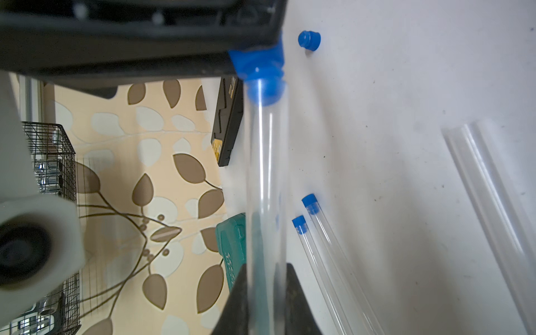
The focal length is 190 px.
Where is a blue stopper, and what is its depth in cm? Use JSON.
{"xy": [310, 37], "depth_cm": 18.7}
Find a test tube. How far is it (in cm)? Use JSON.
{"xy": [308, 242], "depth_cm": 24.8}
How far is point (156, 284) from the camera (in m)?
0.47
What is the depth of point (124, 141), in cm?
52.4
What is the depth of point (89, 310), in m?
0.41
